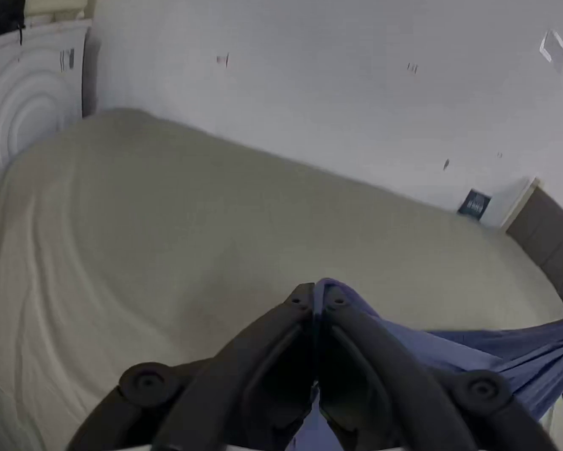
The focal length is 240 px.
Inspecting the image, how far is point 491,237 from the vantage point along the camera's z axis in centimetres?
81.3

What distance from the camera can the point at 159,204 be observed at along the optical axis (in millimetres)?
490

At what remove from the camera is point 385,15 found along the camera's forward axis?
51.2 centimetres

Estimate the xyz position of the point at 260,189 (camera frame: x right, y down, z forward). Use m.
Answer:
(-0.057, -0.096, 0.646)

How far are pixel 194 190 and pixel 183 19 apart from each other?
0.63 meters

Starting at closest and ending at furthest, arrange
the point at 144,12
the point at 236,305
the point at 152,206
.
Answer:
the point at 236,305 → the point at 152,206 → the point at 144,12

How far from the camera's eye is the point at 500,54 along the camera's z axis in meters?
0.48

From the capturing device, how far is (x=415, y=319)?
42.9 centimetres

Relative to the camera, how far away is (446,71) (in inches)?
23.22

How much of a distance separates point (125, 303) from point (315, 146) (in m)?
0.77

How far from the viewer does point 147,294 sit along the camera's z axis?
340mm

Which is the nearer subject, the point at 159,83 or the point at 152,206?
the point at 152,206

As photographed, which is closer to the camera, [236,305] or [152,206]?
[236,305]

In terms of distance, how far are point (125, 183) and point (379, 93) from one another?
819 mm

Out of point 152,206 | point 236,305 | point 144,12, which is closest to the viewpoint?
point 236,305

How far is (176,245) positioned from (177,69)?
683 mm

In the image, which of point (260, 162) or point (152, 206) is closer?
point (152, 206)

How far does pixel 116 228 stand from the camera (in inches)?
15.88

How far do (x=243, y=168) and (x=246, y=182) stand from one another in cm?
7.6

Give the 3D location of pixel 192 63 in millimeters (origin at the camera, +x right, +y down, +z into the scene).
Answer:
(-342, -551, 694)

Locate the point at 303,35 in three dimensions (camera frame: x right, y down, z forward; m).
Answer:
(0.049, -0.597, 0.602)

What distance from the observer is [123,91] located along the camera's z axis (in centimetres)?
77.2

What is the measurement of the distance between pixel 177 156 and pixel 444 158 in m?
1.00
